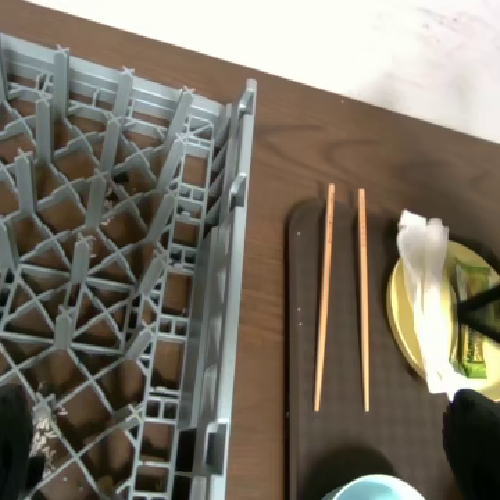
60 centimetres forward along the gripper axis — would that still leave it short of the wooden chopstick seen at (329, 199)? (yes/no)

no

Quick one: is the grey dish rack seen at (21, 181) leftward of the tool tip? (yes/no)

yes

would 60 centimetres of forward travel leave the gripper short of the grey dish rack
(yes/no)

no

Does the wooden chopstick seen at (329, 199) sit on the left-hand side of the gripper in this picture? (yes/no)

no

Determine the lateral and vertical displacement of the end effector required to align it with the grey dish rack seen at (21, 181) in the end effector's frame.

16.4 centimetres to the left; 3.0 centimetres down

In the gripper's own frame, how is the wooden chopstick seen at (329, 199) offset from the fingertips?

9.9 centimetres to the right; 9.6 centimetres down; 40.0 centimetres forward

